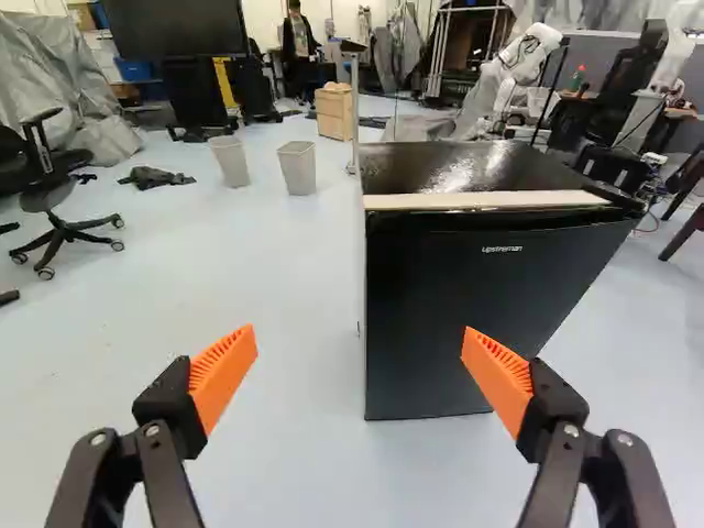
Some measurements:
<question>What's the distance to pixel (452,453) from the camera position? Report lengths in meters. Leave out the unit.</question>
<answer>0.81</answer>
<question>The pale strip at pixel (484,200) vs pixel (165,97): is the first one farther from the camera? Yes or no?</question>
<answer>No</answer>
<question>Of the two, pixel (628,216) and pixel (94,211), which one is farther back?</question>
<answer>pixel (94,211)</answer>
<question>Give the depth of pixel (528,81) relative to the camera. Report lengths in meters. Leave out the unit.</question>
<answer>2.08</answer>
<question>For this image, determine the depth of pixel (134,185). Report lengths in meters. Leave out the unit.</question>
<answer>2.53</answer>
<question>Tell me the distance between the camera and pixel (180,408). Report lengths in meters. Leave out the unit.</question>
<answer>0.11</answer>
<question>Now find how far the pale strip at pixel (484,200) is from pixel (94,211). Report lengths in meters. Leave out the unit.</question>
<answer>2.99</answer>
